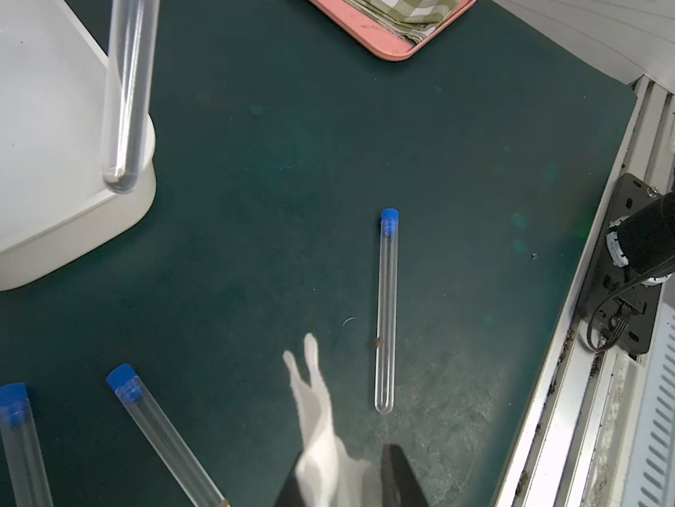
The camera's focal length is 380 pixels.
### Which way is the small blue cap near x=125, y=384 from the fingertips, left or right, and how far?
5.6 in left

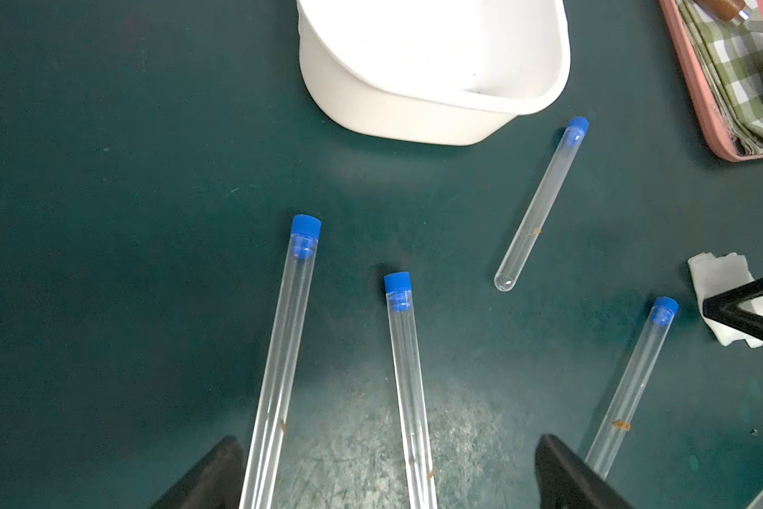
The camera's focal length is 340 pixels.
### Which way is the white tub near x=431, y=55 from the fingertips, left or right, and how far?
1.3 in right

